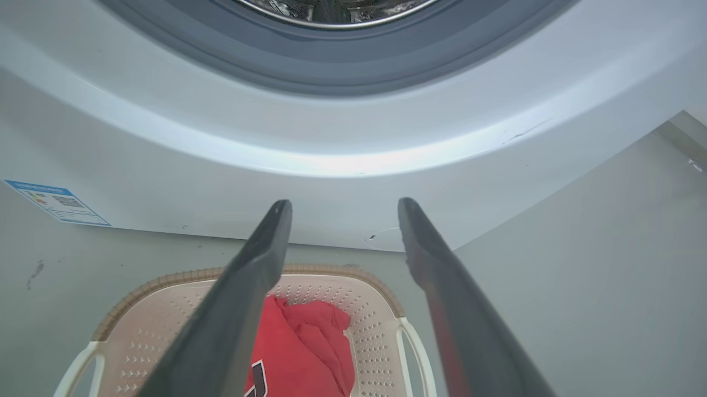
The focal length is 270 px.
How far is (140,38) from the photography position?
0.175 metres

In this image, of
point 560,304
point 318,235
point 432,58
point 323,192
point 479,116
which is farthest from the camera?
point 560,304

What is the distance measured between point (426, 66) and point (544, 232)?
0.624 meters

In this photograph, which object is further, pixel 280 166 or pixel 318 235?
pixel 318 235

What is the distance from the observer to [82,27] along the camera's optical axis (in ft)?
0.544

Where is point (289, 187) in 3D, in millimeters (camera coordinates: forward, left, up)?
(293, 68, 5)

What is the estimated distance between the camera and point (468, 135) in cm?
24.9

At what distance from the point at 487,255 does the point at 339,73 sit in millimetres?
512

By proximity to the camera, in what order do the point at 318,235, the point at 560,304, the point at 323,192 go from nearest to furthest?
1. the point at 323,192
2. the point at 318,235
3. the point at 560,304

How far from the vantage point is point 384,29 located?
0.775ft

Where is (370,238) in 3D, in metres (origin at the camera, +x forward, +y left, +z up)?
(0.427, -0.029, -0.073)

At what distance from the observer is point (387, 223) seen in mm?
375

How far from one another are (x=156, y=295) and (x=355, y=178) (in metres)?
0.234

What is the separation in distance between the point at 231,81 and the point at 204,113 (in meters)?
0.047

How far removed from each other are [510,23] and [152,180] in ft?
1.133

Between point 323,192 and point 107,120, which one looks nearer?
point 107,120

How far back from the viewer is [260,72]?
199 millimetres

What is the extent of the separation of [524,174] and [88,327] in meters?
0.570

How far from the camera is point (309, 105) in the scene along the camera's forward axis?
0.744ft

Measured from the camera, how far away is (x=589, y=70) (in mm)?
192

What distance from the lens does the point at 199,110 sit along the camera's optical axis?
0.228m

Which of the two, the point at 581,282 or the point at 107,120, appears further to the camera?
the point at 581,282

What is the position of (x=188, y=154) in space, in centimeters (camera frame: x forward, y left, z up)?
(24.4, 14.9, 3.5)
